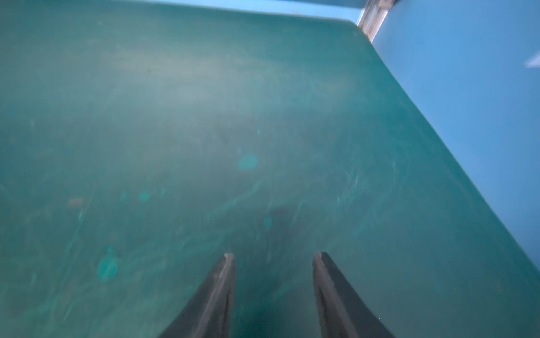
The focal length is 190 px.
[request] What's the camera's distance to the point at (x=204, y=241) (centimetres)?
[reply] 14.4 cm
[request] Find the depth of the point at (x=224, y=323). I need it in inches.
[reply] 3.2 in
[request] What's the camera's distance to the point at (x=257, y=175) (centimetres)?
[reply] 18.1 cm
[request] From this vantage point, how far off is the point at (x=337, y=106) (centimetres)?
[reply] 25.5 cm
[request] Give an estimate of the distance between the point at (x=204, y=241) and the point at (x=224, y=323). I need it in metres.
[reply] 0.069 m
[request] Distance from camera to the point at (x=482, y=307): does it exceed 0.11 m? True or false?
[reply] True
